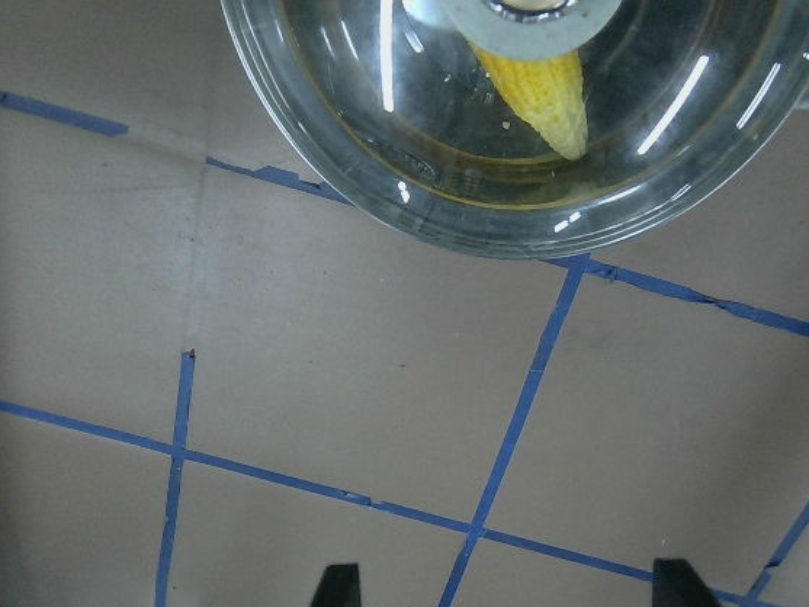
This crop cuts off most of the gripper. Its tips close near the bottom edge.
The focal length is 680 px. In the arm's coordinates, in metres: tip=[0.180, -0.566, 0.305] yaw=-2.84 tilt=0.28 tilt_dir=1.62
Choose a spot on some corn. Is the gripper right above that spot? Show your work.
Corn: at (541, 90)
Spot straight below the gripper: (505, 261)
Error right in the picture ≈ 0.014 m
Error up in the picture ≈ 0.108 m
Picture right, in the arm's axes = (cos(yaw), sin(yaw)) = (cos(-2.84), sin(-2.84)) = (-0.955, -0.297)
Picture up, in the arm's axes = (-sin(yaw), cos(yaw)) = (0.297, -0.955)
Move = error right * picture right + error up * picture up = 0.014 * (-0.955, -0.297) + 0.108 * (0.297, -0.955) = (0.019, -0.107) m
New position = tip + move = (0.180, -0.566) + (0.019, -0.107) = (0.199, -0.673) m
Length of the move = sqrt(0.019^2 + (-0.107)^2) = 0.109 m
Lined up (within 0.02 m)? 0.109 >= 0.02, so no
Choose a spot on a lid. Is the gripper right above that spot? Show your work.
Lid: at (398, 95)
Spot straight below the gripper: (505, 261)
Error right in the picture ≈ -0.057 m
Error up in the picture ≈ 0.105 m
Picture right, in the arm's axes = (cos(yaw), sin(yaw)) = (cos(-2.84), sin(-2.84)) = (-0.955, -0.297)
Picture up, in the arm's axes = (-sin(yaw), cos(yaw)) = (0.297, -0.955)
Move = error right * picture right + error up * picture up = -0.057 * (-0.955, -0.297) + 0.105 * (0.297, -0.955) = (0.086, -0.083) m
New position = tip + move = (0.180, -0.566) + (0.086, -0.083) = (0.266, -0.649) m
Length of the move = sqrt(0.086^2 + (-0.083)^2) = 0.120 m
Lined up (within 0.02 m)? 0.120 >= 0.02, so no
